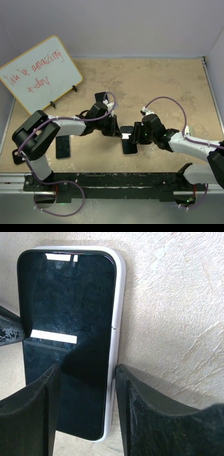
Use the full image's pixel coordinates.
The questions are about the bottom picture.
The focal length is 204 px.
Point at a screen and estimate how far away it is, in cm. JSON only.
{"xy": [65, 297], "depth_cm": 13.9}
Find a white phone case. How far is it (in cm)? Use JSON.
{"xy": [118, 306], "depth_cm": 13.1}
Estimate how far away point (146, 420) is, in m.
0.065
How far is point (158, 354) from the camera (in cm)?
13.6
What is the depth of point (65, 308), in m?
0.142
